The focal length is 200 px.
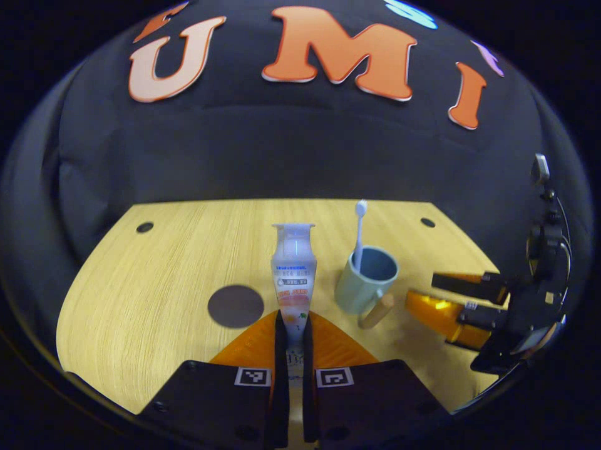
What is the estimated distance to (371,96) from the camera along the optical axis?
0.435 meters

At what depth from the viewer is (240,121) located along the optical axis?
17.46 inches

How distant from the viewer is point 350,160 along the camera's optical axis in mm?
577

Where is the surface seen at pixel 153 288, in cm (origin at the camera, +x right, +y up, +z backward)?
(-25.3, -12.3, -26.0)

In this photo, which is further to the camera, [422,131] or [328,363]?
[422,131]

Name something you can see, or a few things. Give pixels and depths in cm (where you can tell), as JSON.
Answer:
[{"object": "pale blue cup", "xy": [364, 281]}, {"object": "dark round coaster", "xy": [235, 305]}, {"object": "wooden desktop", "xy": [156, 275], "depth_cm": 28.5}, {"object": "white toothpaste tube", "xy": [293, 275], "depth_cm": 11.0}, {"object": "white toothbrush", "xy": [360, 232]}]

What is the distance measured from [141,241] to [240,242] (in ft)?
0.792

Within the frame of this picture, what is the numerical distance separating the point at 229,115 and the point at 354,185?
45.8cm

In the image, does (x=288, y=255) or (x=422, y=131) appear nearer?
(x=288, y=255)

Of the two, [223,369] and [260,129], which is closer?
[223,369]

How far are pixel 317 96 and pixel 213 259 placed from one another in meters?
0.511

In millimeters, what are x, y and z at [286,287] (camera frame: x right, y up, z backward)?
(-8, -41, -110)

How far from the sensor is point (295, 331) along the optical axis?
106 mm

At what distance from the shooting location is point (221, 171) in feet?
1.740

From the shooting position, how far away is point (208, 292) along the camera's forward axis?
0.917 feet

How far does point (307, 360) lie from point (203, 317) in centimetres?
23.5

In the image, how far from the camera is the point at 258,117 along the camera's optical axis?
447 millimetres

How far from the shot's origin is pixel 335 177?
61.3 centimetres
